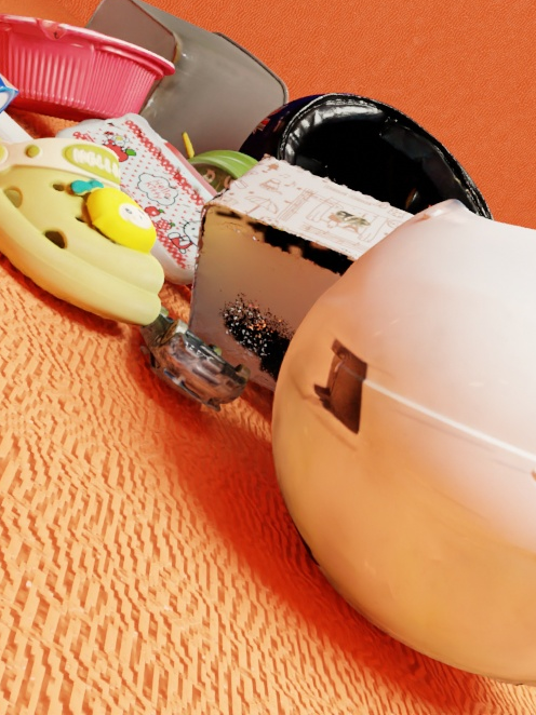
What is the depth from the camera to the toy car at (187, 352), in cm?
59.5
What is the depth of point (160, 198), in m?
0.747
